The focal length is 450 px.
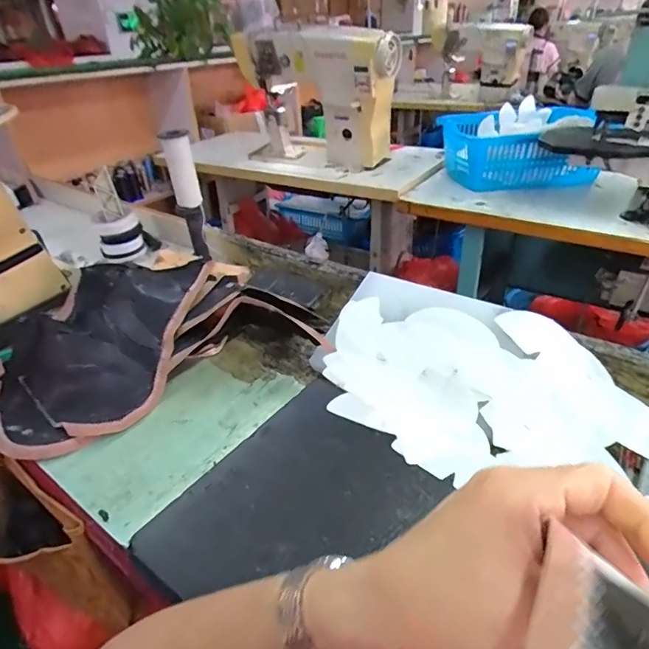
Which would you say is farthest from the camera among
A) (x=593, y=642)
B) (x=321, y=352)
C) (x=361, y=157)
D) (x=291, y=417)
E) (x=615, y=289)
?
(x=361, y=157)

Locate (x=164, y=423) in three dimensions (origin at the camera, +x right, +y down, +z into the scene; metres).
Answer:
(-0.225, 0.139, 0.628)

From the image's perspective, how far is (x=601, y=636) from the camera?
0.423 feet

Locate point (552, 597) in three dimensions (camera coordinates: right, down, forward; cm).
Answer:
(6.8, 8.2, 13.4)

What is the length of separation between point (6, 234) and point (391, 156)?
54.68 inches

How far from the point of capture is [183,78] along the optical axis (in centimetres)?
235.2

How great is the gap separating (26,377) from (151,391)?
0.607ft

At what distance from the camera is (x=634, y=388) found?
60.0 cm

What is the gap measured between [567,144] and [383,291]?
88.0 centimetres

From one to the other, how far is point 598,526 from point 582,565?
0.134 feet

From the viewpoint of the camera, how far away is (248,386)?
0.69 metres

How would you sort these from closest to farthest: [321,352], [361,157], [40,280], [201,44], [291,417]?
1. [291,417]
2. [321,352]
3. [40,280]
4. [361,157]
5. [201,44]

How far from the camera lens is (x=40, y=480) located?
1.906ft

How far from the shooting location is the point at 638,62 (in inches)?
46.87

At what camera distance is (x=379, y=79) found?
145.9 centimetres

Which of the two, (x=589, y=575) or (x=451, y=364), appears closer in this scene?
(x=589, y=575)

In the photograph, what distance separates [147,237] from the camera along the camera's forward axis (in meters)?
1.10

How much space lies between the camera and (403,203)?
1.40 meters

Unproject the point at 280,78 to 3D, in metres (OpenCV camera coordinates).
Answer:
(-0.169, -0.946, 1.720)

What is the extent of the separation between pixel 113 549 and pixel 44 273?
0.65 metres

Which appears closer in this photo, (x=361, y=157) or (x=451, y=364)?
(x=451, y=364)

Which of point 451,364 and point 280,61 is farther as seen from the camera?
point 280,61

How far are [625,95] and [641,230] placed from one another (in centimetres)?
34.8
